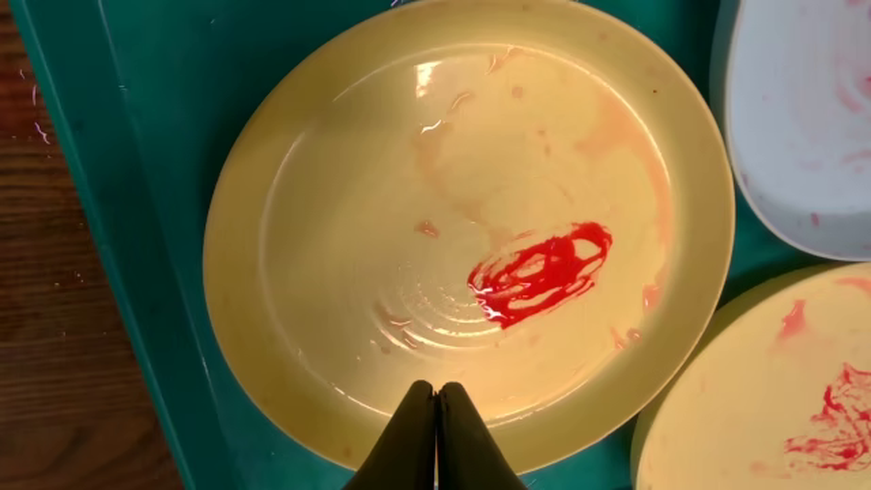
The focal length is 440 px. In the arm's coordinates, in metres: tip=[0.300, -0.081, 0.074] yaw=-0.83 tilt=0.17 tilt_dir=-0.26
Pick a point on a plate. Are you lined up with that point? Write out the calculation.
Plate: pixel (470, 225)
Going straight down, the gripper lands at: (405, 262)
Error right in the picture: about 0.025 m
Error up in the picture: about 0.014 m
Picture right, in the arm's axes = (cos(yaw), sin(yaw)) = (cos(-0.83), sin(-0.83)) = (0.675, -0.738)
Picture up, in the arm's axes = (-sin(yaw), cos(yaw)) = (0.738, 0.675)
Move = error right * picture right + error up * picture up = 0.025 * (0.675, -0.738) + 0.014 * (0.738, 0.675) = (0.027, -0.009) m
Goal = tip + move = (0.300, -0.081) + (0.027, -0.009) = (0.327, -0.090) m
Distance to move = sqrt(0.027^2 + (-0.009)^2) = 0.028 m
Lined up (within 0.02 m)? 0.028 >= 0.02, so no
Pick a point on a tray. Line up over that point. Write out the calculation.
Tray: pixel (158, 70)
Going straight down, the gripper lands at: (405, 262)
Error right in the picture: about -0.076 m
Error up in the picture: about 0.067 m
Picture right, in the arm's axes = (cos(yaw), sin(yaw)) = (cos(-0.83), sin(-0.83)) = (0.675, -0.738)
Picture up, in the arm's axes = (-sin(yaw), cos(yaw)) = (0.738, 0.675)
Move = error right * picture right + error up * picture up = -0.076 * (0.675, -0.738) + 0.067 * (0.738, 0.675) = (-0.002, 0.101) m
Goal = tip + move = (0.300, -0.081) + (-0.002, 0.101) = (0.298, 0.020) m
Distance to move = sqrt((-0.002)^2 + 0.101^2) = 0.101 m
Lined up already (within 0.02 m)? 0.101 >= 0.02, so no
